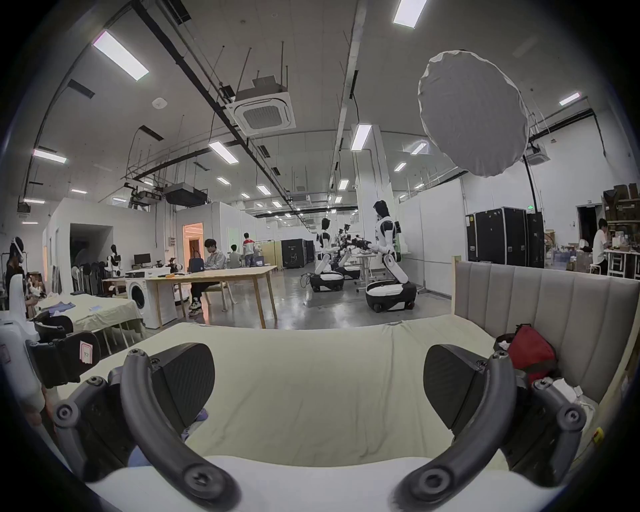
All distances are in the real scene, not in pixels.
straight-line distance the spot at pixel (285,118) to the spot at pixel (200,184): 6.8 meters
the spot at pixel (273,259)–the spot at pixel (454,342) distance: 7.6 meters
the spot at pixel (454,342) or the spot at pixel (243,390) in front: the spot at pixel (243,390)
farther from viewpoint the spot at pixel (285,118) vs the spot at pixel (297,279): the spot at pixel (297,279)
